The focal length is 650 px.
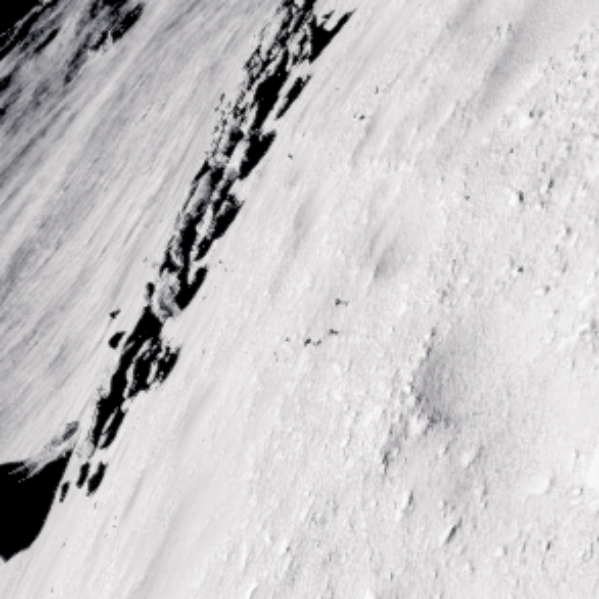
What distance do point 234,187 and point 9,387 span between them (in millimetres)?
18409

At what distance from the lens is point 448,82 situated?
468 cm

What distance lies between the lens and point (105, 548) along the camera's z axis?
22.7ft

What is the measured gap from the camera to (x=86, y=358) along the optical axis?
22.5 meters

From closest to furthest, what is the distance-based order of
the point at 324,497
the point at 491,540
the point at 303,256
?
the point at 491,540 < the point at 324,497 < the point at 303,256

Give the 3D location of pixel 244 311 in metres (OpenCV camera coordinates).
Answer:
(-0.53, 0.14, 6.67)

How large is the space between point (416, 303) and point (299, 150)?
5.71 metres

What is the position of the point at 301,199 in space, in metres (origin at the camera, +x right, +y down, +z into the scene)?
(0.05, -1.03, 6.95)

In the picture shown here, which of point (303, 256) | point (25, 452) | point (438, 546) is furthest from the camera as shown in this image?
point (25, 452)

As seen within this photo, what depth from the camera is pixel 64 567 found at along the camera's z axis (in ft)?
29.3

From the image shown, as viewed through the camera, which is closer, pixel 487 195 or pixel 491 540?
pixel 491 540

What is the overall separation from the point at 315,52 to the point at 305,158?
535 centimetres

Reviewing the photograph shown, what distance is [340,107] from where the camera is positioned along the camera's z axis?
763cm

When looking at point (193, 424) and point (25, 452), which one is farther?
point (25, 452)

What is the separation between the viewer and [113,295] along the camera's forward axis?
2491 cm

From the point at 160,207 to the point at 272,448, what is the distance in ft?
80.8

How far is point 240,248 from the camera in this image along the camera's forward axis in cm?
879

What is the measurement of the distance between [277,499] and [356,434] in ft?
2.45

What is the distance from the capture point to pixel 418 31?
6.52m

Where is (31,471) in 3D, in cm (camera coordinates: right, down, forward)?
(-628, 412, 1589)

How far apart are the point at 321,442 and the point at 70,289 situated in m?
29.7

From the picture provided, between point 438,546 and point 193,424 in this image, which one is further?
point 193,424

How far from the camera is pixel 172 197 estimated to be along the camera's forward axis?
1046 inches
